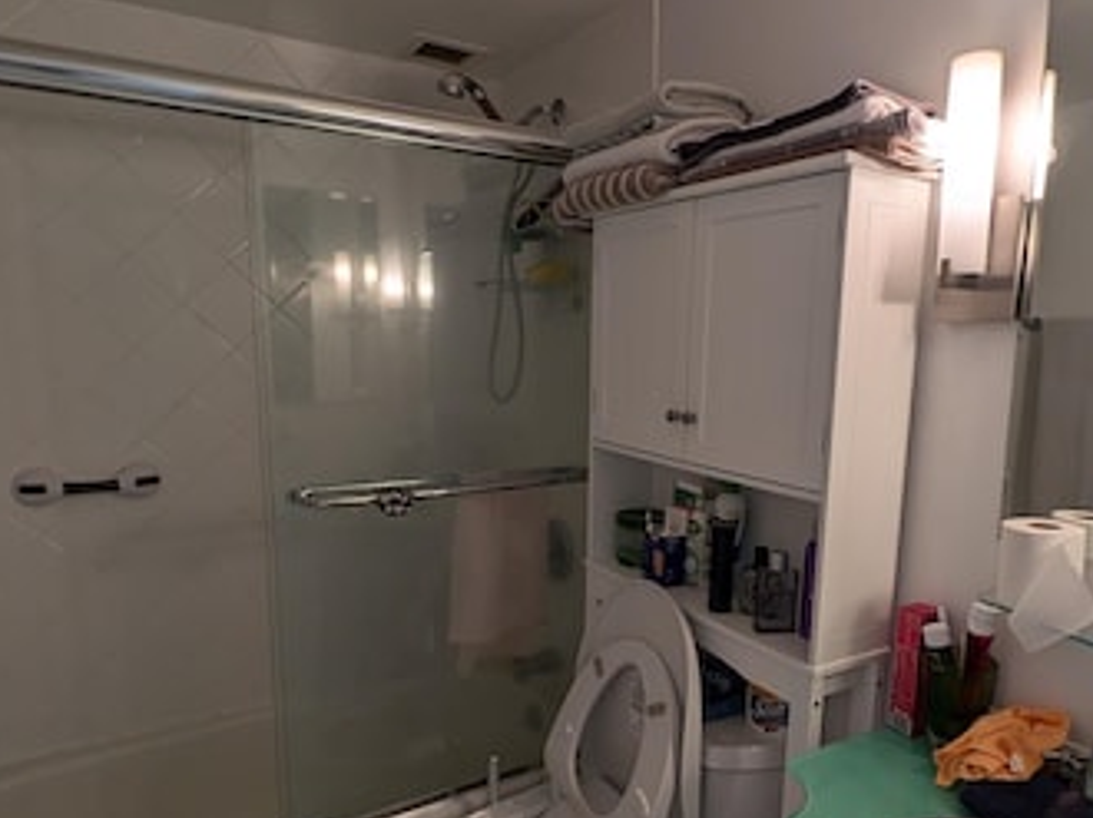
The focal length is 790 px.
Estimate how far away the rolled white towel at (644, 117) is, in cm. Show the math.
Opposite edges: (558, 130), (740, 95)
Real size: about 35.6 cm
Size in pixels = sqrt((740 - 558)^2 + (130 - 95)^2) = 185 px
Distance = focal length * real size / size in pixels = 790 * 35.6 / 185 = 152.0 cm
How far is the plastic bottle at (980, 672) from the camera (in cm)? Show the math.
Opposite edges: (984, 601), (971, 724)
Real size: about 19.4 cm
Size in pixels = sqrt((984 - 971)^2 + (724 - 601)^2) = 124 px
Distance = focal length * real size / size in pixels = 790 * 19.4 / 124 = 123.6 cm
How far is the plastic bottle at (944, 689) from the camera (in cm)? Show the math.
Opposite edges: (937, 614), (943, 744)
Real size: about 20.6 cm
Size in pixels = sqrt((943 - 937)^2 + (744 - 614)^2) = 130 px
Distance = focal length * real size / size in pixels = 790 * 20.6 / 130 = 125.2 cm
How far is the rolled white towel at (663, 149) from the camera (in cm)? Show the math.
Opposite edges: (564, 183), (733, 121)
Real size: about 32.5 cm
Size in pixels = sqrt((733 - 564)^2 + (183 - 121)^2) = 180 px
Distance = focal length * real size / size in pixels = 790 * 32.5 / 180 = 142.6 cm
